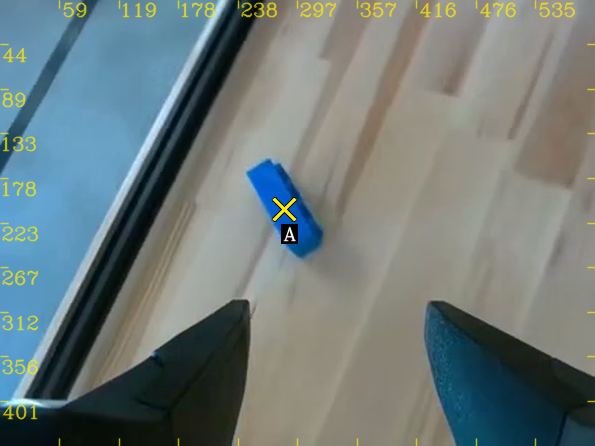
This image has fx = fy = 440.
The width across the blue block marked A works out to 2.6 centimeters.
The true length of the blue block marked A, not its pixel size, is 7.1 centimeters.
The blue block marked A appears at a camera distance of 29.3 centimeters.
